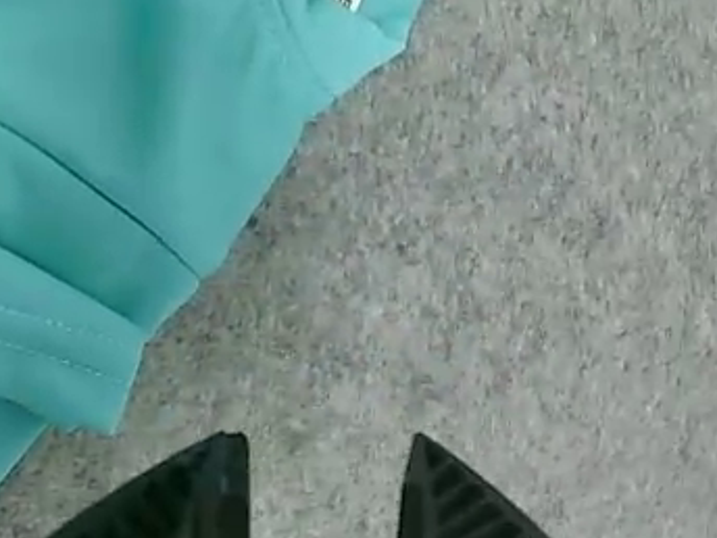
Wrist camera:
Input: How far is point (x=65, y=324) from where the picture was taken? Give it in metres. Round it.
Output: 0.20 m from the camera.
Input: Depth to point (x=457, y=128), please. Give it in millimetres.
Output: Estimated at 278 mm.
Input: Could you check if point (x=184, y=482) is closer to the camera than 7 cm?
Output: no
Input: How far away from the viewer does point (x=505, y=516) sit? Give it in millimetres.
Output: 112 mm, roughly.
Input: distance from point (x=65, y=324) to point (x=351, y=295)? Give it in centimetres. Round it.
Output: About 9 cm, straight-line.
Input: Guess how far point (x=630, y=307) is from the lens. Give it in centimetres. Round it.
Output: Around 37 cm.
